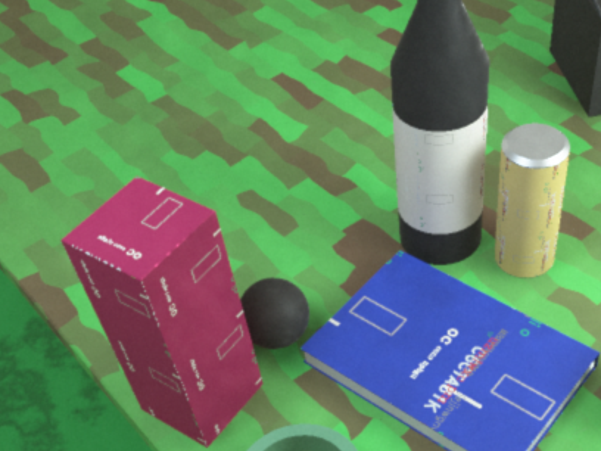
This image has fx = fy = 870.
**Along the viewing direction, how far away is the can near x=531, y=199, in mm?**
about 682 millimetres

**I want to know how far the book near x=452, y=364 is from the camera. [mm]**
about 672 millimetres

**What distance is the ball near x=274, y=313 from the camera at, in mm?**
about 690 millimetres

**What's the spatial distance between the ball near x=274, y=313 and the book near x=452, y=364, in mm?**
about 147 millimetres

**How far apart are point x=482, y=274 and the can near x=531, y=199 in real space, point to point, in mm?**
about 103 millimetres

